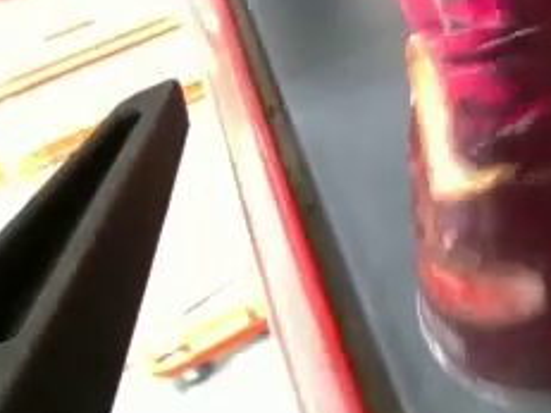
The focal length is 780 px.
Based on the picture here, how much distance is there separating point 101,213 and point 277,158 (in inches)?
7.61

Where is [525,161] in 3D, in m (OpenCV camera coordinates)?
(0.046, -0.008, 0.139)

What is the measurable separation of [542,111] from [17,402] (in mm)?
93

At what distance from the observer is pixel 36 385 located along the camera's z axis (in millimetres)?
83

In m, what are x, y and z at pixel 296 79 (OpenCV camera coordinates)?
(0.009, -0.050, 0.313)

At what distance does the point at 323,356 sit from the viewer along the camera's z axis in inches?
8.97

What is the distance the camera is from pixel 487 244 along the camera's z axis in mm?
157

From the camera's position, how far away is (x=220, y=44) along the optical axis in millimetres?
347

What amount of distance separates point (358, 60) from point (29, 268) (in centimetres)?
23.5

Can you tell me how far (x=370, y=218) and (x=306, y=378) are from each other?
54 mm

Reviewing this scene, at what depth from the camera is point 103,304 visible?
9.7cm

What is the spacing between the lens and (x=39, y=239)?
9.6 cm

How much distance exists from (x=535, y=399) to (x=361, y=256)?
72 mm

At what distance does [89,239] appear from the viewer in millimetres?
93

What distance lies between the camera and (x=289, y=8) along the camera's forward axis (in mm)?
346

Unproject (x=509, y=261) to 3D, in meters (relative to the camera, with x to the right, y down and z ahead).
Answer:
(0.048, 0.012, 0.158)

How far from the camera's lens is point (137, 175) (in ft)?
0.348
